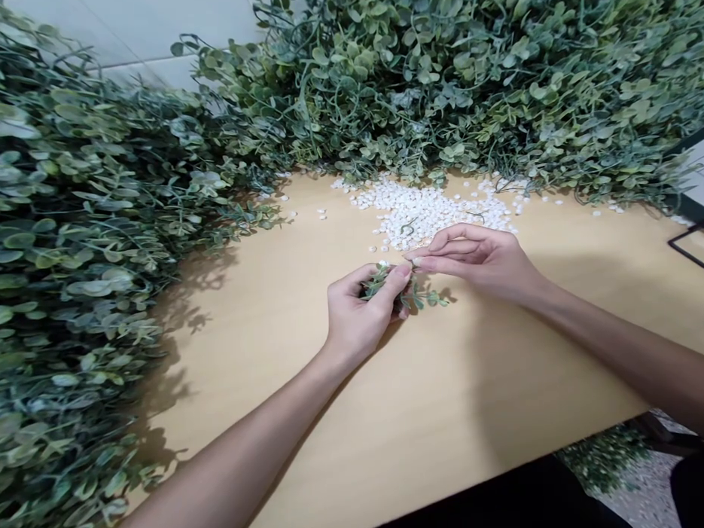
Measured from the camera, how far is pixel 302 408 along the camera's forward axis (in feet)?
0.707

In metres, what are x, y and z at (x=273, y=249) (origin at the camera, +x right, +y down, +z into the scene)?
(-0.098, -0.027, 0.355)

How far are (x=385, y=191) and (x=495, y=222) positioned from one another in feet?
0.545

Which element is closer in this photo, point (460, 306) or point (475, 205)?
point (460, 306)

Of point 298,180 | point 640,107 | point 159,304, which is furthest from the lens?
point 298,180

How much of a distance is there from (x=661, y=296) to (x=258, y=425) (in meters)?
0.433

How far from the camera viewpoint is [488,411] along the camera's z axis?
206 mm

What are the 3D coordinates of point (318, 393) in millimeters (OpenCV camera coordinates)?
(-25, 141, 218)

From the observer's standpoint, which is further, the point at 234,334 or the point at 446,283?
the point at 234,334

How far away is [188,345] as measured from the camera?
0.320 meters

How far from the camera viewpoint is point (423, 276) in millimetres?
281

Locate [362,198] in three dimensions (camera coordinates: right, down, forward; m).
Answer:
(0.017, -0.126, 0.355)

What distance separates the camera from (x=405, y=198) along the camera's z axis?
33.5 centimetres

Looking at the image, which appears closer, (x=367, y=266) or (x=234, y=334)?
(x=367, y=266)

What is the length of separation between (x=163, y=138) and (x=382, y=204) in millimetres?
261

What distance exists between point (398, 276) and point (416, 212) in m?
0.154

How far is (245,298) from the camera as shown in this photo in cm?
32.9

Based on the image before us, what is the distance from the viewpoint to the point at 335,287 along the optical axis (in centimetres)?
23.3

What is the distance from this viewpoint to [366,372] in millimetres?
247

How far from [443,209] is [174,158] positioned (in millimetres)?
346

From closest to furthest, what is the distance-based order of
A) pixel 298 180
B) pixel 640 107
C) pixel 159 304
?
pixel 640 107 < pixel 159 304 < pixel 298 180

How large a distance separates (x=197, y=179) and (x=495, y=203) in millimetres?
367

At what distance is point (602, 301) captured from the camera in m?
0.219
